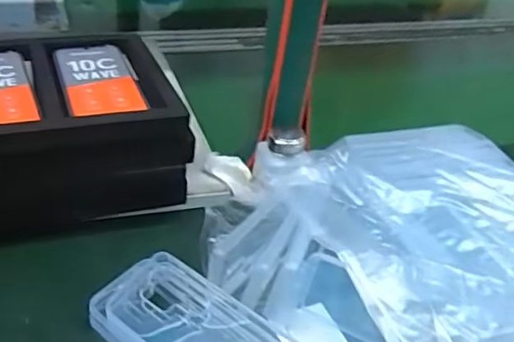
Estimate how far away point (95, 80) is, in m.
0.609
